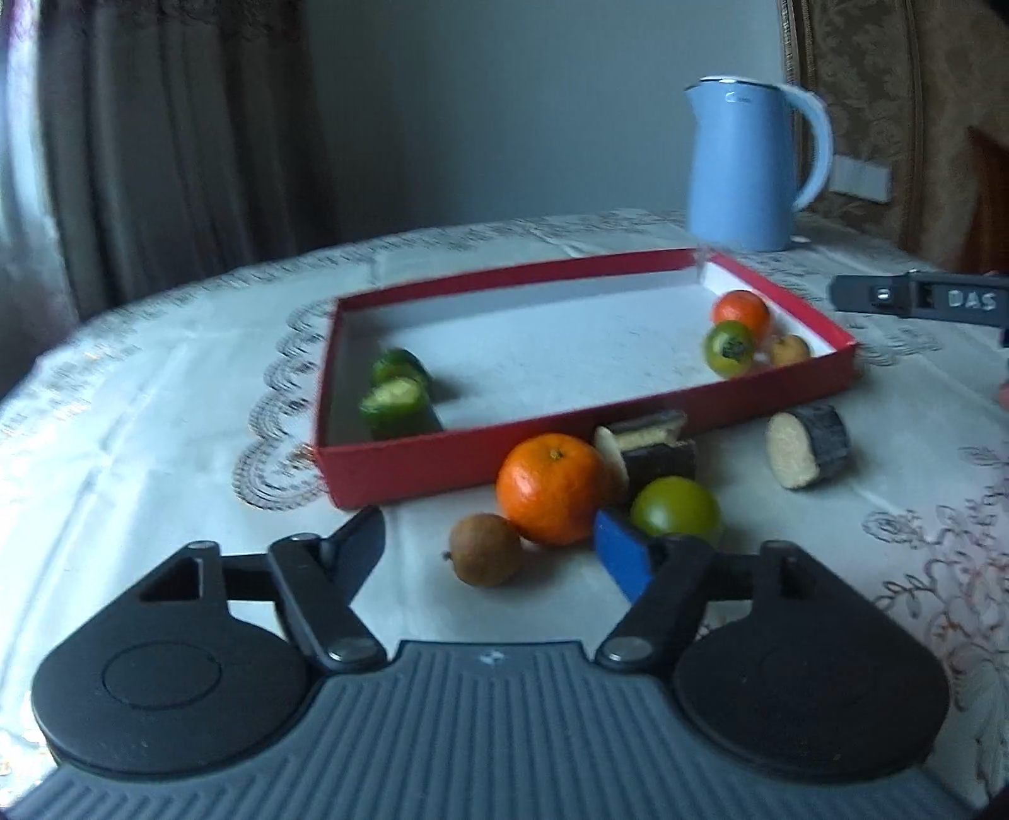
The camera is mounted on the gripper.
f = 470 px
<question>Suppose a depth sensor's output is colored so far things are bright and near things are dark. Which of the brown fruit seen at (x=486, y=549) or the green fruit seen at (x=730, y=349) shows up brighter?
a) the brown fruit
b) the green fruit</question>
<answer>b) the green fruit</answer>
<question>For the green fruit seen at (x=730, y=349) to have a smaller x coordinate than the brown fruit seen at (x=486, y=549), which way must the x-axis increase across the image: left or right?
a) right
b) left</question>
<answer>b) left</answer>
<question>If the picture loses rows of pixels from its top, does the brown fruit seen at (x=486, y=549) outlast the green fruit seen at (x=730, y=349)?
a) yes
b) no</question>
<answer>a) yes</answer>
<question>After a left-right flip of the image, is the brown fruit seen at (x=486, y=549) to the left or right of the green fruit seen at (x=730, y=349)?
a) right
b) left</question>
<answer>a) right</answer>
<question>If pixel rows were numbered from the bottom of the photo upward, which of the brown fruit seen at (x=486, y=549) or the green fruit seen at (x=730, y=349) would sit on a lower-numbered row?
a) the green fruit
b) the brown fruit</question>
<answer>b) the brown fruit</answer>
